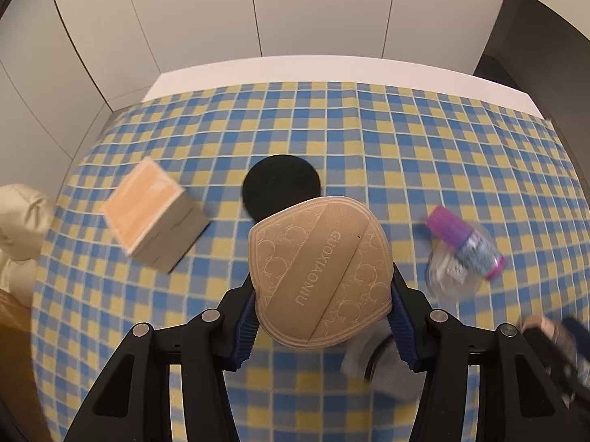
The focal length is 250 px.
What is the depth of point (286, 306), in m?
0.093
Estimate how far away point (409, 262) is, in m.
0.157
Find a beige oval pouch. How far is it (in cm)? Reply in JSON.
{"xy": [319, 257], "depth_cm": 10.1}
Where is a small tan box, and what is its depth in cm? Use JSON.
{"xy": [152, 217], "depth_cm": 12.1}
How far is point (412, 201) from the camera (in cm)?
17.8
